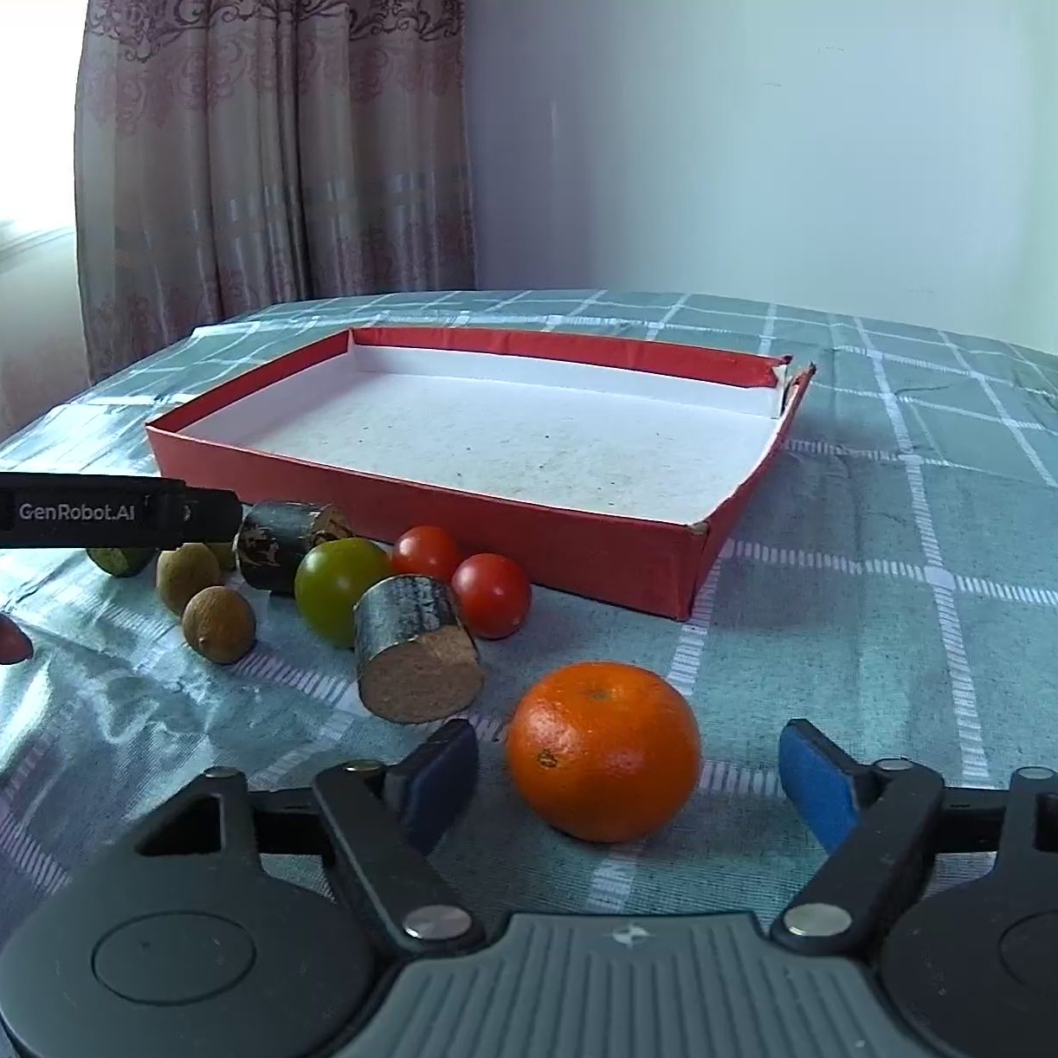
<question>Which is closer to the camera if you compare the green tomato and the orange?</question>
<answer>The orange.</answer>
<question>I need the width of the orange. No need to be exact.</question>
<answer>4 centimetres.</answer>
